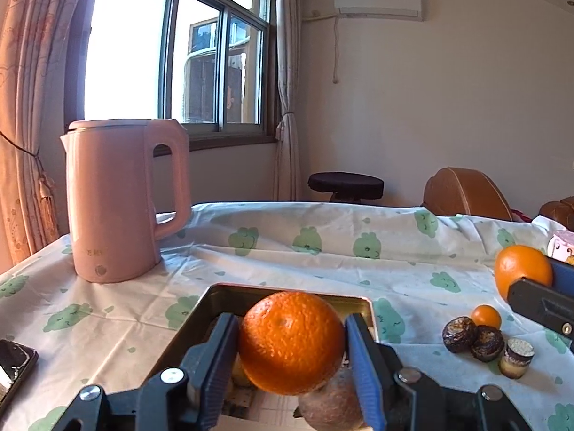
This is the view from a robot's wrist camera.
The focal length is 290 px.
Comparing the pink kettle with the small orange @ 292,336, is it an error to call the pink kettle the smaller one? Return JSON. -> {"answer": "yes"}
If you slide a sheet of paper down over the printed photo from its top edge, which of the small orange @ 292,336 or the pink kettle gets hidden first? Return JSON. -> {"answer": "the pink kettle"}
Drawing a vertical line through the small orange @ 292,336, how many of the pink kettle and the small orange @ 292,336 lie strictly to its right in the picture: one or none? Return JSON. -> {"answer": "none"}
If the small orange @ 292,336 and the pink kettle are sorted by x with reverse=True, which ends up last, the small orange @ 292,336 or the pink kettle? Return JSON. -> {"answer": "the pink kettle"}
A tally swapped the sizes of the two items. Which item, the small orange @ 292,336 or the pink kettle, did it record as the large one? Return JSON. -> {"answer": "the small orange"}
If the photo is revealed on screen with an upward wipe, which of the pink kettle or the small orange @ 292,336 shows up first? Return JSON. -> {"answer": "the small orange"}
